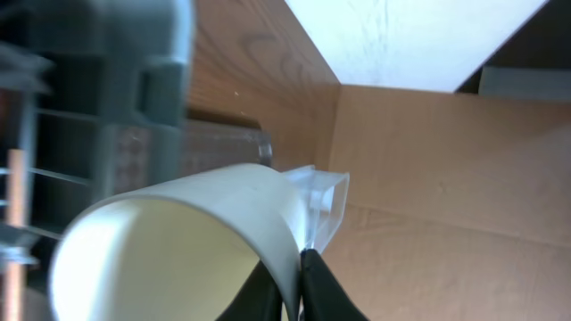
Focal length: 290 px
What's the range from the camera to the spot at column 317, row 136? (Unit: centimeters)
80.0 cm.
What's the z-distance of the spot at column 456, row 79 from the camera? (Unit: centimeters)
Somewhere near 75.3 cm.
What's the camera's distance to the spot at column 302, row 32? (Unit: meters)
Approximately 0.556 m.
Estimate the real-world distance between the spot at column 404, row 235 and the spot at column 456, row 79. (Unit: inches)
Roughly 19.7 in in a straight line.
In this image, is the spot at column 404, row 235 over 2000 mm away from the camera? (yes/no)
No.
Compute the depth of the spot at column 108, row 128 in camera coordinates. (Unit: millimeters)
About 136 mm from the camera.
